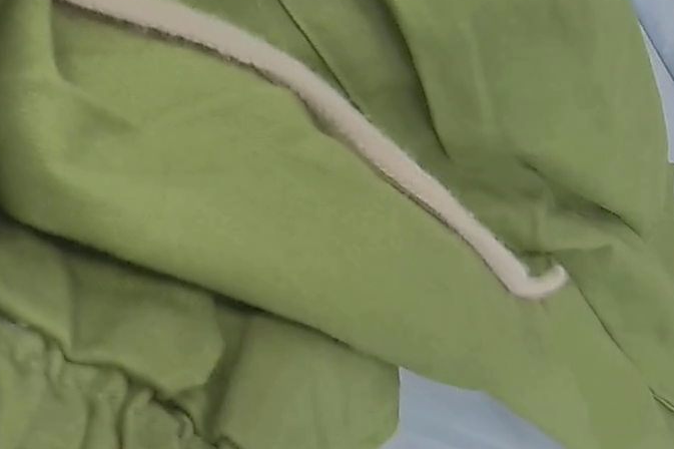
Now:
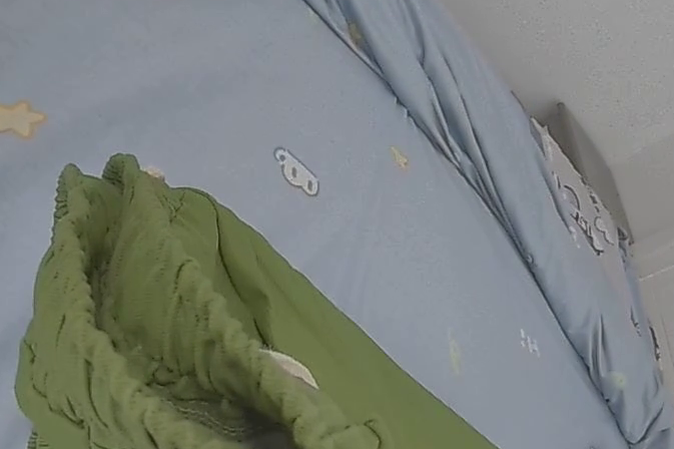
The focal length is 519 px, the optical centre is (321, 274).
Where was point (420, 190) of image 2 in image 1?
out of view
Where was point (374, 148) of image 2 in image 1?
out of view
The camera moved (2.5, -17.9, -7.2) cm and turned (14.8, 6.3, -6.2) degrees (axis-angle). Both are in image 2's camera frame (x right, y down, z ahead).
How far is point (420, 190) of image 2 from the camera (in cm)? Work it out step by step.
In image 1: out of view, so can't triangulate
Estimated depth ≈ 60.5 cm
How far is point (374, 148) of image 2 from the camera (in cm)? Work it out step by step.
In image 1: out of view, so can't triangulate
Estimated depth ≈ 56.9 cm
